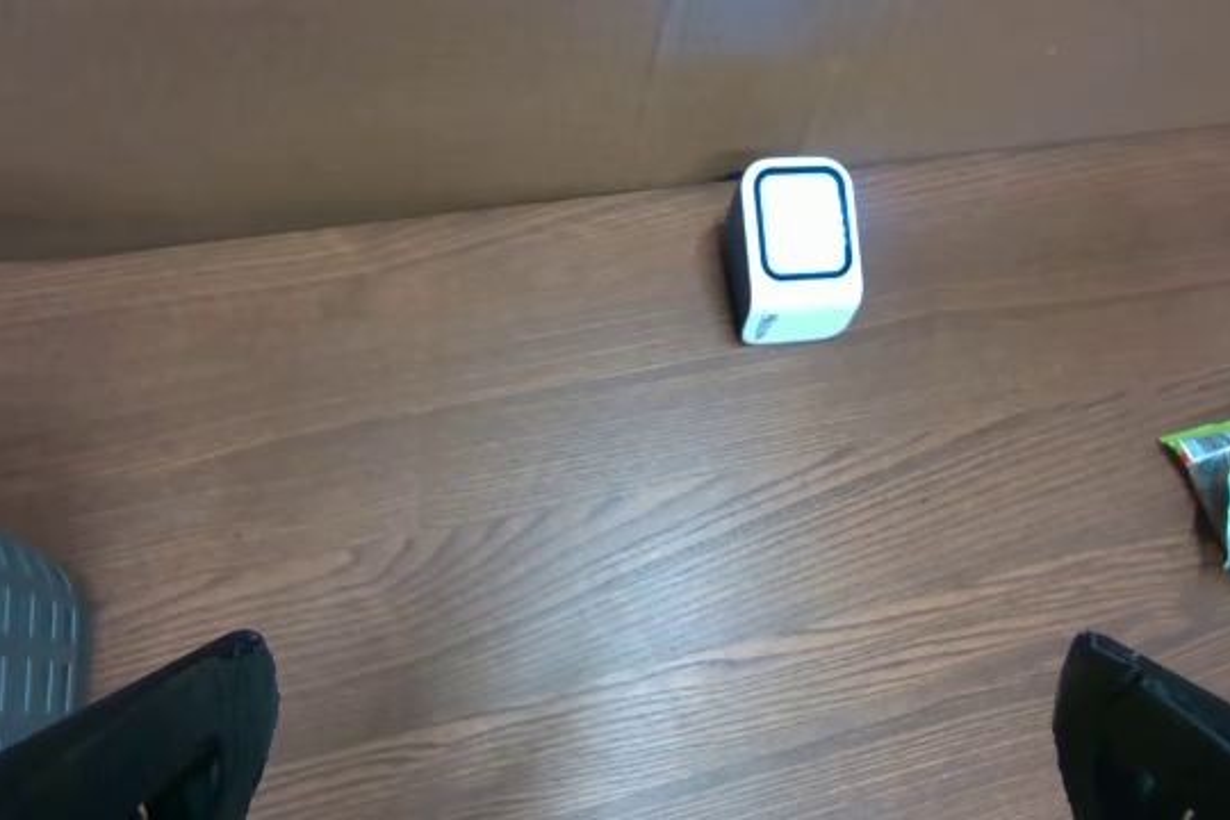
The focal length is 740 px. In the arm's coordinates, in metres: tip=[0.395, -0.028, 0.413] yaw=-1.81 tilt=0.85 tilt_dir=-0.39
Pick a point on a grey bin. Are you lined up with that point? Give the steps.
Grey bin: pixel (5, 625)
Spot straight below the gripper: (546, 701)
Offset right in the image ≈ -0.268 m
Offset up in the image ≈ 0.030 m
Image right, in the arm's axes = (cos(yaw), sin(yaw)) = (cos(-1.81), sin(-1.81)) = (-0.237, -0.972)
Image up, in the arm's axes = (-sin(yaw), cos(yaw)) = (0.972, -0.237)
Move = offset right × image right + offset up × image up = -0.268 × (-0.237, -0.972) + 0.030 × (0.972, -0.237) = (0.093, 0.253) m
New position = tip + move = (0.395, -0.028) + (0.093, 0.253) = (0.488, 0.225) m
Length of the move = √(0.093² + 0.253²) = 0.270 m
Lined up (within 0.02 m)? 0.270 ≥ 0.02, so no
